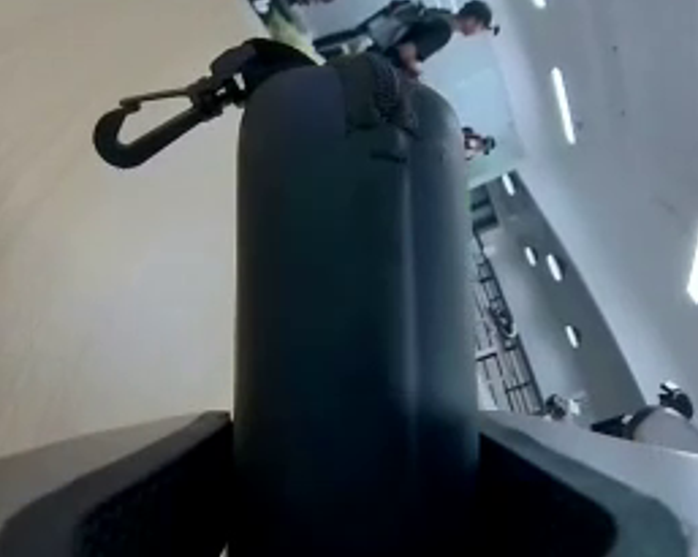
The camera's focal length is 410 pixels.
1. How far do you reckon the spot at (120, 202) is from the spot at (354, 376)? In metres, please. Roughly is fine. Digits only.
0.24
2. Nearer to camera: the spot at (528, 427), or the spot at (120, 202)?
spot at (528, 427)
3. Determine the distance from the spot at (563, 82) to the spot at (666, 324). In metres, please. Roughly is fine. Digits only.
3.23
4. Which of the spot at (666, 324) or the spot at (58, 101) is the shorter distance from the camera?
spot at (58, 101)
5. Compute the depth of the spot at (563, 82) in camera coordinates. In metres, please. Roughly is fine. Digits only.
4.62
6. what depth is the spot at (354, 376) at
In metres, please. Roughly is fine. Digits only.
0.08
